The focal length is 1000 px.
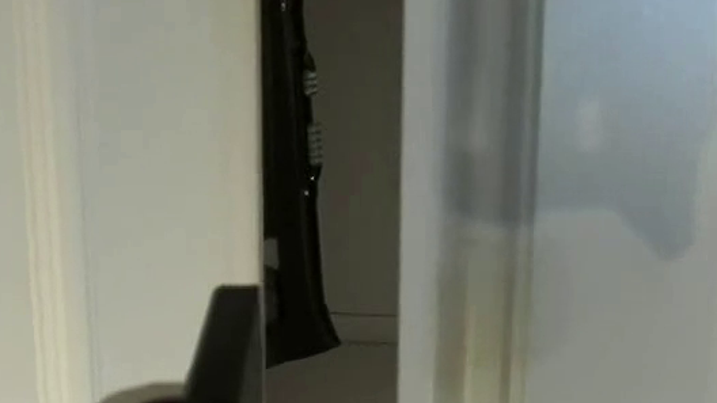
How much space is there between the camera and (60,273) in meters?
0.388

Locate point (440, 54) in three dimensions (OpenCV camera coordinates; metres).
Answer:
(0.016, -0.028, 0.193)

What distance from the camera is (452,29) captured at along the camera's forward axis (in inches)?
7.53

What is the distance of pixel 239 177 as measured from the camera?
379mm

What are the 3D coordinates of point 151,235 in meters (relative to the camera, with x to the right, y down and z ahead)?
(-0.080, 0.013, 0.384)

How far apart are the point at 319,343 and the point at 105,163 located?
17.0 centimetres

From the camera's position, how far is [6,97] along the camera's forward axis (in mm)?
372

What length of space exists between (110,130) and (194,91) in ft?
0.117

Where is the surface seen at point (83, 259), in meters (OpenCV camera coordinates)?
(-0.107, 0.023, 0.386)

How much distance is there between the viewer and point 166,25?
1.196 ft

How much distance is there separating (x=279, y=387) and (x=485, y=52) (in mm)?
447

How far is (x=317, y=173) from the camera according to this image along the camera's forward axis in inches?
19.05

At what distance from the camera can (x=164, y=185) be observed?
1.242 ft

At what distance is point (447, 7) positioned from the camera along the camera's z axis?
19.1 cm

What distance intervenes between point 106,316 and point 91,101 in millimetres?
86

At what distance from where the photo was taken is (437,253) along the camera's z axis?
7.90 inches
